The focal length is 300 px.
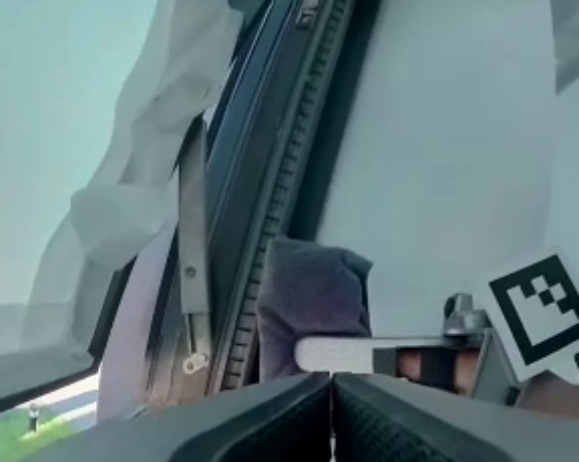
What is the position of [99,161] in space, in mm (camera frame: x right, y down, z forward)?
(-170, -60, 249)

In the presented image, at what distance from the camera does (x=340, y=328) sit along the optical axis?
7.81 inches

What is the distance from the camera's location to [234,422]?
0.237 feet

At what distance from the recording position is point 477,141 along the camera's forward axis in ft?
1.00

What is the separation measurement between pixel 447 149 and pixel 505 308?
230 mm

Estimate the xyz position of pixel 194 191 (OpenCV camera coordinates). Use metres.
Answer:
(-0.099, -0.040, 0.310)

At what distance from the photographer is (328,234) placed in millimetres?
330

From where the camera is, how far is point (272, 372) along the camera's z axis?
0.676ft

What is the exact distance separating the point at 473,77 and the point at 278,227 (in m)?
0.31

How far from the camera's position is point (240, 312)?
28.2 cm

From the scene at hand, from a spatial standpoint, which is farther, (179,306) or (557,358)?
(179,306)

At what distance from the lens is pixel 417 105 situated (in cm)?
32.5

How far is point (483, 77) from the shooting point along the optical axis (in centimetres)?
31.0

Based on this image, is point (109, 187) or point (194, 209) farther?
point (194, 209)

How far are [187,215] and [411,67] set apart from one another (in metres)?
0.32

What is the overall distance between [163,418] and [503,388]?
15.8 centimetres

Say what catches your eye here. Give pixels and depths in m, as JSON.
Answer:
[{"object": "crumpled white sheet", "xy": [149, 149], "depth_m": 0.253}]

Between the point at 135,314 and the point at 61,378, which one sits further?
the point at 135,314
